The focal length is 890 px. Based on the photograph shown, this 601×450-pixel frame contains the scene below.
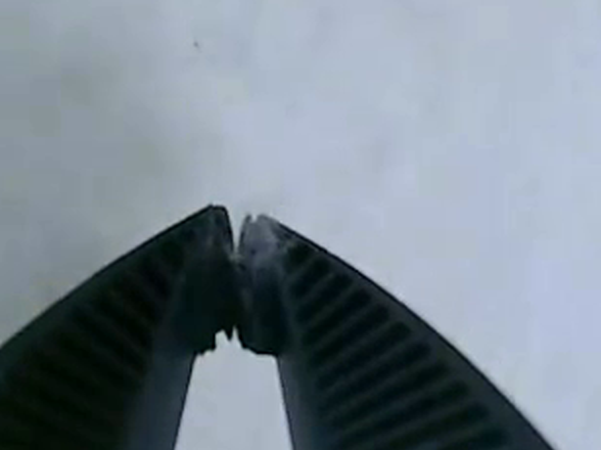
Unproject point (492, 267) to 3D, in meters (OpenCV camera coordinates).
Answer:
(0.031, 0.007, 0.148)

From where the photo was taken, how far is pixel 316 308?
113mm

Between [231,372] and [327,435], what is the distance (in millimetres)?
47

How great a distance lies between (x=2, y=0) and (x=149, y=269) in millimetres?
45

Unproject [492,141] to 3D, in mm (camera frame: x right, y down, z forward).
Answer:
(31, -13, 144)

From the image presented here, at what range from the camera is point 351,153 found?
5.46 inches

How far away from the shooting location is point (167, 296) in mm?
114

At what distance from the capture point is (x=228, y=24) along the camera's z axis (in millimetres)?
131

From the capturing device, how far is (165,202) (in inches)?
5.24

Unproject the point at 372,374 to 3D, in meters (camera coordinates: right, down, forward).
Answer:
(0.008, 0.017, 0.102)

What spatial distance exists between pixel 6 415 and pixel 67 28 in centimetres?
5.8

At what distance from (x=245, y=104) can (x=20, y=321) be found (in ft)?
0.151

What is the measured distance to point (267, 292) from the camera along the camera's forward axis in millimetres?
121

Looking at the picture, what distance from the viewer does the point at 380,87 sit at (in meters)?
0.138

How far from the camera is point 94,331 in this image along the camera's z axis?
106 mm

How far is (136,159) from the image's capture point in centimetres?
13.1

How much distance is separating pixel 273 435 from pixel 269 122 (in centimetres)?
4.9

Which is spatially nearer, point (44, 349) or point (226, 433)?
point (44, 349)
